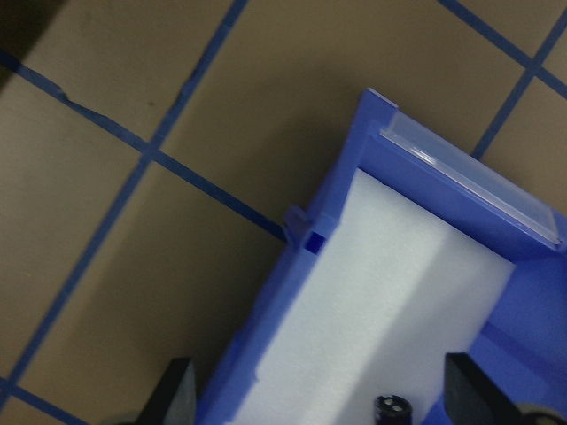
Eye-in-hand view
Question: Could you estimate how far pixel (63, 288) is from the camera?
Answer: 34.5 cm.

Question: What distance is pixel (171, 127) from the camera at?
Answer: 33.7 cm.

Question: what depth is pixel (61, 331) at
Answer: 34.9 cm.

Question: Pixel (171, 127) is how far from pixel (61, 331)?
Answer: 19.8 cm.

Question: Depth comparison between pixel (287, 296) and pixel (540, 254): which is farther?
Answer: Pixel (540, 254).

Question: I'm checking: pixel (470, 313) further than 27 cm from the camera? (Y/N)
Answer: Y.

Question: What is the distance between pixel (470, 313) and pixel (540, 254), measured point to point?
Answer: 7.6 cm.

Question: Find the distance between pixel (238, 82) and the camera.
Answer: 33.8 cm.

